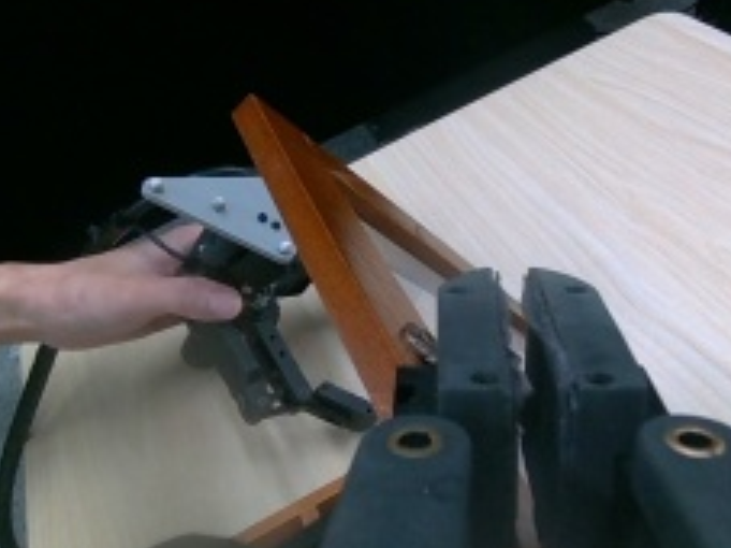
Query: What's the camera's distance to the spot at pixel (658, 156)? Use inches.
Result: 18.7 in
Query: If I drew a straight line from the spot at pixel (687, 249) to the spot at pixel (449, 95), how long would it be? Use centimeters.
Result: 87.0 cm
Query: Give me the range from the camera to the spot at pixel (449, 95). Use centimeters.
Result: 122.3 cm
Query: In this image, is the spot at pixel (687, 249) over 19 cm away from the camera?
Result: yep
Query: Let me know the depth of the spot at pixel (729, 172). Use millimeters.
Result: 442 mm
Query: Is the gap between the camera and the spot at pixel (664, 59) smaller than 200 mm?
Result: nope
